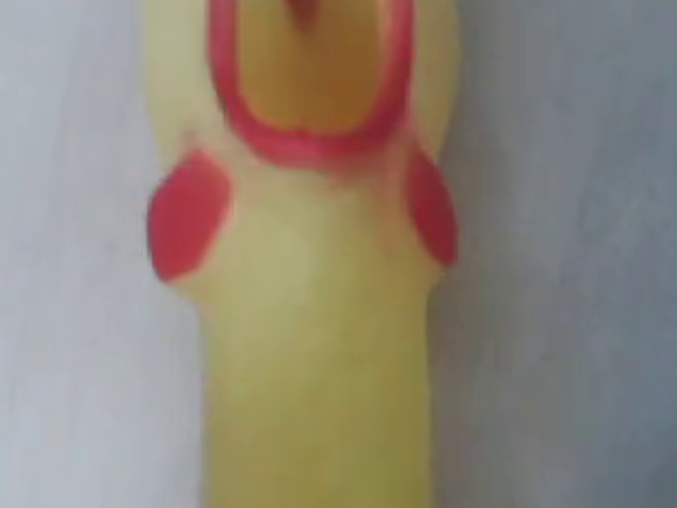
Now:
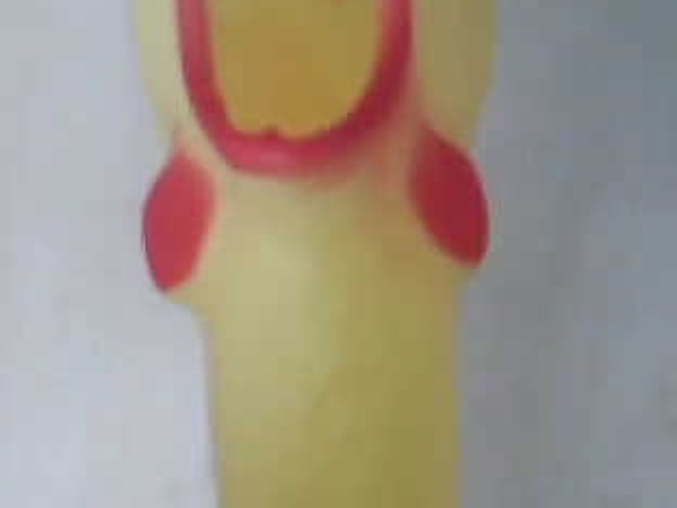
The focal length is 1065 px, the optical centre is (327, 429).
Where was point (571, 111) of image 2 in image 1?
[572, 22]
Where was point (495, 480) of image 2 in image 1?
[477, 498]
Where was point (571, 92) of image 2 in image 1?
out of view
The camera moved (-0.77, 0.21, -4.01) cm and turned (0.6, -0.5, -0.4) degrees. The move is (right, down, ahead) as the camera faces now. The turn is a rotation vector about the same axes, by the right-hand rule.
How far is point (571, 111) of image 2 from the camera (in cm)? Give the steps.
Same point in image 1: (572, 22)
Lens distortion: small
With the camera's turn undone = (572, 22) rotated by (-0.6, 0.5, 0.4) degrees = (584, 36)
Shift in y = 36 − 111 = -75 px
Pixels from centre = 36 − 429 = -393 px
Depth = (focal length × move down − pixels from centre × move ahead) / shift = (1065 × 0.21 − (-393) × (-4.01)) / (-75) = (223.65 − 1575.93) / (-75) = -1352.28 / (-75) = 18.0 cm
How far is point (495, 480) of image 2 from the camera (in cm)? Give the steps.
Same point in image 1: (477, 498)
Lens distortion: small
With the camera's turn undone = (477, 498) rotated by (-0.6, 0.5, 0.4) degrees = (486, 510)
Shift in y = 510 − 480 = 30 px
Pixels from centre = 510 − 429 = 81 px
Depth = (focal length × move down − pixels from centre × move ahead) / shift = (1065 × 0.21 − 81 × (-4.01)) / 30 = (223.65 − (-324.81)) / 30 = 548.46 / 30 = 18.3 cm
